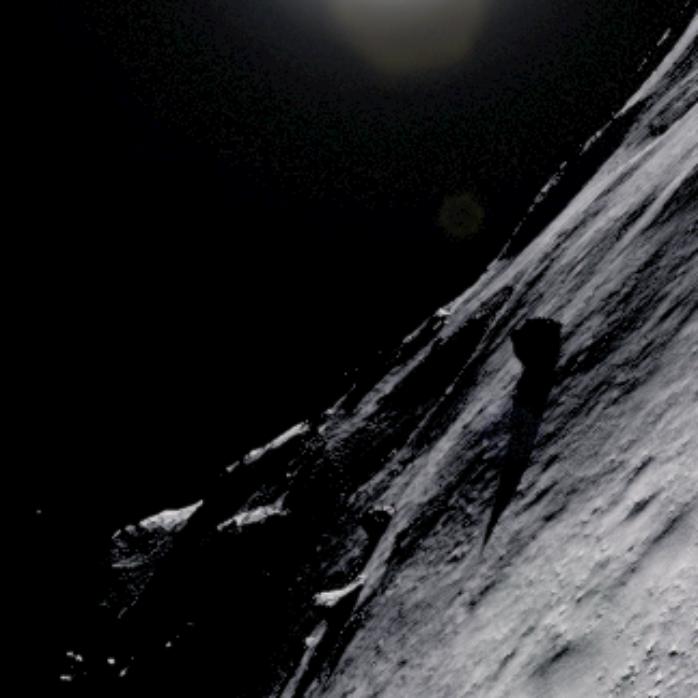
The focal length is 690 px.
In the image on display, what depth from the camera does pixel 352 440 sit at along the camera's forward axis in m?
47.0

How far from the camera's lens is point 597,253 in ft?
73.5

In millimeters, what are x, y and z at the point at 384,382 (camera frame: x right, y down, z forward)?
(3318, 2530, 55044)

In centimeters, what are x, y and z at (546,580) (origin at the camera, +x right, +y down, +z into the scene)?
(257, 294, 864)

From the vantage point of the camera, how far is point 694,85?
130ft

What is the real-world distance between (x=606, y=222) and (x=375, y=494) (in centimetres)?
1691

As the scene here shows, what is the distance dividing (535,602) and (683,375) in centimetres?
384

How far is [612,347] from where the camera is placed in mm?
13817

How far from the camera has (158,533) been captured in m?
68.3

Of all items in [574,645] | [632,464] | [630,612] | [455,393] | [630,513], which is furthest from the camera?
[455,393]

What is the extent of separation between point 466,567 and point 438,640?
186cm

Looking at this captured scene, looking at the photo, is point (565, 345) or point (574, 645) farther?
point (565, 345)

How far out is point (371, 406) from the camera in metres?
50.2

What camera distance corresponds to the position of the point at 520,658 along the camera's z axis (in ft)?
24.7

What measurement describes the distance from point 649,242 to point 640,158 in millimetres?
19914

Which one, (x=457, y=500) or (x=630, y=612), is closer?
(x=630, y=612)

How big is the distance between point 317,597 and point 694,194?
53.0ft

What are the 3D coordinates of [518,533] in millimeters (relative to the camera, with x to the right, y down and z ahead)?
(2883, 3041, 11285)

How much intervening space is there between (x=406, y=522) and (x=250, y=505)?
33468 millimetres

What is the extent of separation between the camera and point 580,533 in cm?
875

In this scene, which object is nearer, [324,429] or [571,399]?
[571,399]

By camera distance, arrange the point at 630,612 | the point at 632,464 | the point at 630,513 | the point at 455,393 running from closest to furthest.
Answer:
the point at 630,612 → the point at 630,513 → the point at 632,464 → the point at 455,393

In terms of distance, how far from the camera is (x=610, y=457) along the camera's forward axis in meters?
9.82
